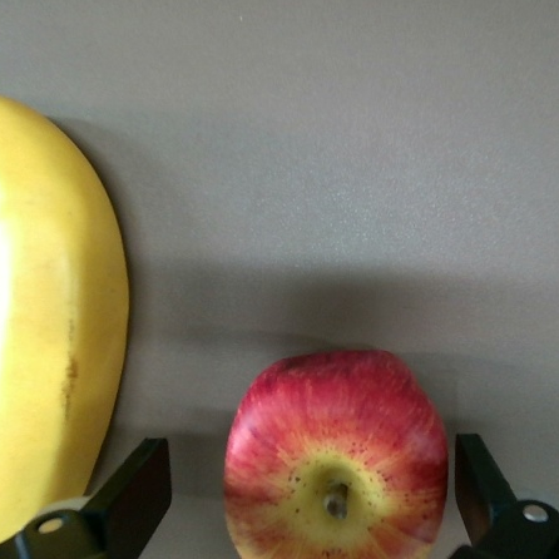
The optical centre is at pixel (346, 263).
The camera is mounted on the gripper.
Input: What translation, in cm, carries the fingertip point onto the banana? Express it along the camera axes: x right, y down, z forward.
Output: -8.4, -4.4, -1.2
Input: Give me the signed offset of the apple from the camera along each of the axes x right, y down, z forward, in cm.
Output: -0.2, 5.1, 12.5
